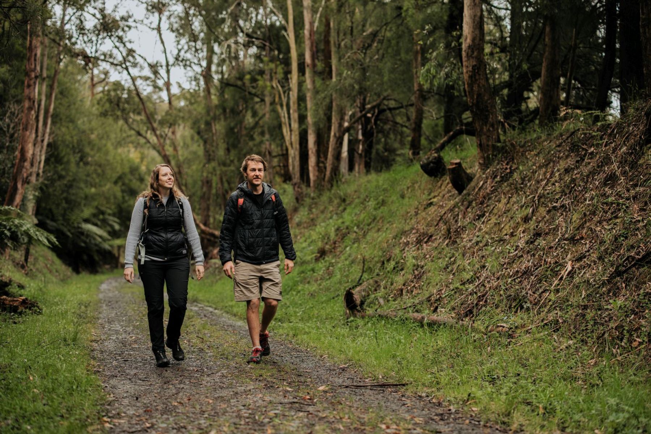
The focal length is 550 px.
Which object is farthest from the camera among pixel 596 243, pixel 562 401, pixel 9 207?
pixel 9 207

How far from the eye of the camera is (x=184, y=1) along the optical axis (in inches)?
1018

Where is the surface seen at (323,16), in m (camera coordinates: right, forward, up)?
(-0.09, 21.34, 7.82)

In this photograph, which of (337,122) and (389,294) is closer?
(389,294)

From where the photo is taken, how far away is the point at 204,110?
3011cm

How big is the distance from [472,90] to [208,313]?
23.1 ft

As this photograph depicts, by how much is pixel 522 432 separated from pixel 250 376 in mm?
2754

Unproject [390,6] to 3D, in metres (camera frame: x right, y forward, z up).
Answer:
(1.88, 15.89, 6.12)

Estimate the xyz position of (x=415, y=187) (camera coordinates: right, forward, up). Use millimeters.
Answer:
(2246, 13594, 743)

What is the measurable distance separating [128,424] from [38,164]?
22.4 metres

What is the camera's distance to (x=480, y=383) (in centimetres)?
514

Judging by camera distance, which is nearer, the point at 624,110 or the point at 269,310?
the point at 269,310

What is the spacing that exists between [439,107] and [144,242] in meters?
13.5

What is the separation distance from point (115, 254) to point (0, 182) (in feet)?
81.0

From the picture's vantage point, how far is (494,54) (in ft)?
44.5

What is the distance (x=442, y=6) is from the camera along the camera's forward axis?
43.7 ft

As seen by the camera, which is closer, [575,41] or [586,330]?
[586,330]

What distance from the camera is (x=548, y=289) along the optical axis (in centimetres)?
691

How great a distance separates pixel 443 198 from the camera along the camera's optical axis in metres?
11.7

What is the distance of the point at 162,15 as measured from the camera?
84.1ft

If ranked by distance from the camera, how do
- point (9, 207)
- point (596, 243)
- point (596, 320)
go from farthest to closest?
1. point (9, 207)
2. point (596, 243)
3. point (596, 320)

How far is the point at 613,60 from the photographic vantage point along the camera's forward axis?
947 cm

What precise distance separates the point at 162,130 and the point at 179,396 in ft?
90.7
